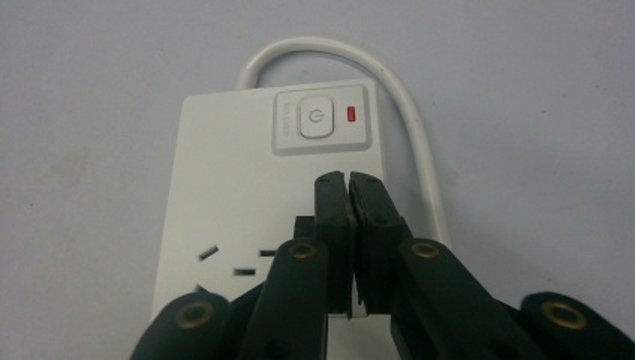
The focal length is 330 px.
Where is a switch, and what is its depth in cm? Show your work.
Location: (315, 119)
Endpoints: (300, 117), (333, 117)
Apparent size = 333 - 300 = 33 px
True size: about 1.3 cm
Depth = focal length * true size / apparent size = 330 * 1.3 / 33 = 13.0 cm
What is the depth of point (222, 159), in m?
0.13
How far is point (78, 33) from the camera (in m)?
0.20
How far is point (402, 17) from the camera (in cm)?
17.2
